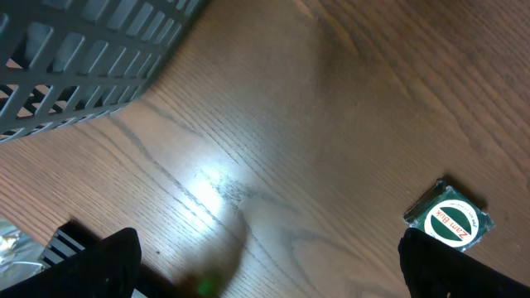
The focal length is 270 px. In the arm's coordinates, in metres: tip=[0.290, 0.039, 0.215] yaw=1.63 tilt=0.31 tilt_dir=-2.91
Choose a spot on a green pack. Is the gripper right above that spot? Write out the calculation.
Green pack: at (444, 214)
Where the gripper would land: (276, 149)
Gap right in the picture ≈ 0.185 m
Gap up in the picture ≈ -0.065 m
Picture right, in the arm's axes = (cos(yaw), sin(yaw)) = (cos(1.63), sin(1.63)) = (-0.059, 0.998)
Picture up, in the arm's axes = (-sin(yaw), cos(yaw)) = (-0.998, -0.059)
Move = gap right × picture right + gap up × picture up = 0.185 × (-0.059, 0.998) + (-0.065) × (-0.998, -0.059) = (0.054, 0.188) m
Target = tip + move = (0.290, 0.039) + (0.054, 0.188) = (0.344, 0.227) m
Length of the move = √(0.054² + 0.188²) = 0.196 m
Lined up (within 0.02 m)? 0.196 ≥ 0.02, so no
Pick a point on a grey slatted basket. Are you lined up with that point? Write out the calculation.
Grey slatted basket: at (87, 49)
Where the gripper would land: (276, 149)
Gap right in the picture ≈ -0.116 m
Gap up in the picture ≈ 0.084 m
Picture right, in the arm's axes = (cos(yaw), sin(yaw)) = (cos(1.63), sin(1.63)) = (-0.059, 0.998)
Picture up, in the arm's axes = (-sin(yaw), cos(yaw)) = (-0.998, -0.059)
Move = gap right × picture right + gap up × picture up = -0.116 × (-0.059, 0.998) + 0.084 × (-0.998, -0.059) = (-0.077, -0.121) m
Target = tip + move = (0.290, 0.039) + (-0.077, -0.121) = (0.213, -0.082) m
Length of the move = √((-0.077)² + (-0.121)²) = 0.143 m
Lined up (within 0.02 m)? 0.143 ≥ 0.02, so no
